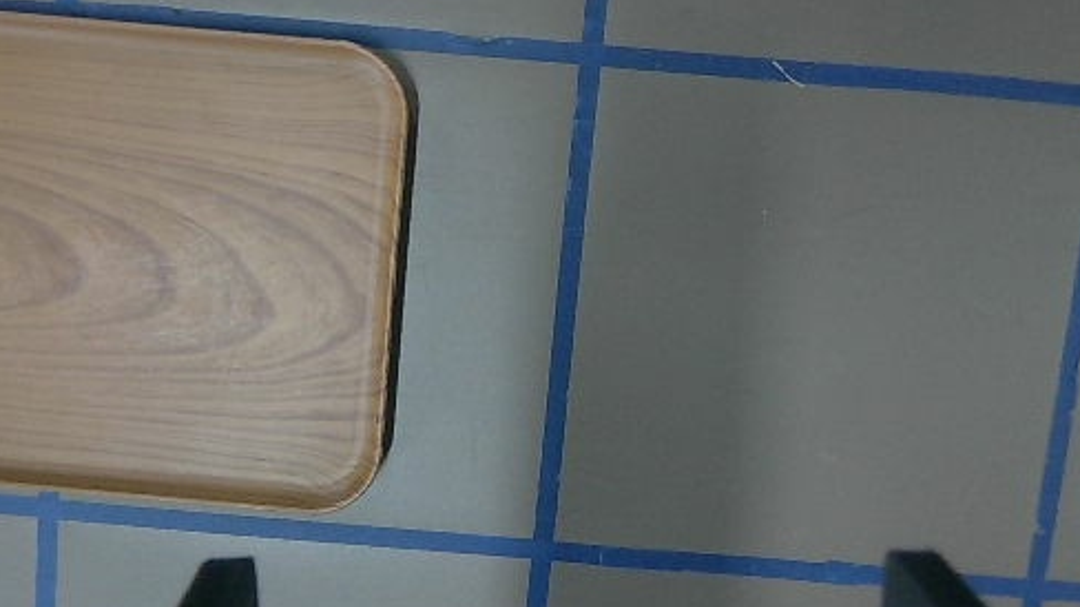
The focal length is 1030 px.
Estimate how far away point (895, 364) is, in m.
0.490
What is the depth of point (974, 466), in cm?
49.5
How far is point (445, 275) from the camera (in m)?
0.487
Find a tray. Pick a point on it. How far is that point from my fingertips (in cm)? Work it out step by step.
Where the fingertips would meet: at (563, 580), depth ≈ 16.0 cm
Tray: at (87, 253), depth ≈ 48.7 cm
Ahead = object depth - fingertip depth = 48.7 - 16.0 = 32.7 cm
Right of the fingertips ≈ -20.0 cm
Down from the fingertips ≈ -3.8 cm
Distance = sqrt(ahead^2 + right^2 + down^2) = sqrt(32.7^2 + (-20.0)^2 + (-3.8)^2) = 38.5 cm
